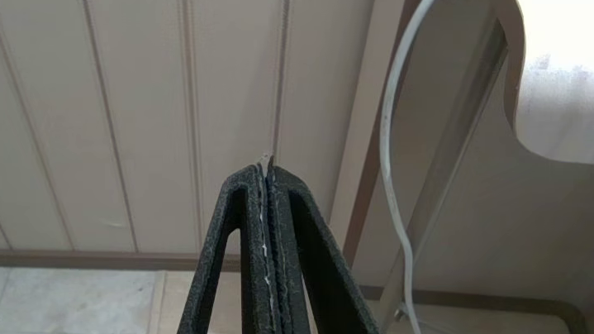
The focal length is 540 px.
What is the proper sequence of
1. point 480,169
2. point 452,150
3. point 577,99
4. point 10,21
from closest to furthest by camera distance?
point 577,99 → point 452,150 → point 10,21 → point 480,169

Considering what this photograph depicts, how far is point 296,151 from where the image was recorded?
2.565 feet

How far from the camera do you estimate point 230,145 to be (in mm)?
763

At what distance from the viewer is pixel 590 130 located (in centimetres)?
28.5

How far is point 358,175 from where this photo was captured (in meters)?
0.714

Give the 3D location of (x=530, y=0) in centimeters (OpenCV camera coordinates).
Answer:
(11.5, -8.2, 29.3)

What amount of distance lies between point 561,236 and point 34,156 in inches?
31.57

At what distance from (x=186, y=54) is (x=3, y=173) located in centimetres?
36.2

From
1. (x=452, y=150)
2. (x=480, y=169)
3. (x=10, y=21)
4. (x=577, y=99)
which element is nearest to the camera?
(x=577, y=99)

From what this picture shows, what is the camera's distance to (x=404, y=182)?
0.781 meters

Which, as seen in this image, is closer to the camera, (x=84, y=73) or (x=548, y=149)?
(x=548, y=149)

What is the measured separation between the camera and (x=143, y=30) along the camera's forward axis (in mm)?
630

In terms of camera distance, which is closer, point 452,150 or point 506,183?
point 452,150

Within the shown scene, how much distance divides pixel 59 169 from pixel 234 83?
0.308 meters

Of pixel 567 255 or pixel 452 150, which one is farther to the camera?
pixel 567 255

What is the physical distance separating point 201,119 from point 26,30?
0.248 meters

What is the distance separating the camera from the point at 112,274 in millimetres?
922

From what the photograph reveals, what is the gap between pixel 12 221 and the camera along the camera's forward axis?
84.0cm

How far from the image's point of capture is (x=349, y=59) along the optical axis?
2.243ft

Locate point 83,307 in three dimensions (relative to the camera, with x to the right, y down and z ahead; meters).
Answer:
(-0.369, 0.243, 0.866)

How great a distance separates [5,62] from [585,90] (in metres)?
0.629

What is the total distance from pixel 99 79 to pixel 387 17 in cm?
36.3

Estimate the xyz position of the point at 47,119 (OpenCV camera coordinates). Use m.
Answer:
(-0.347, -0.067, 0.707)
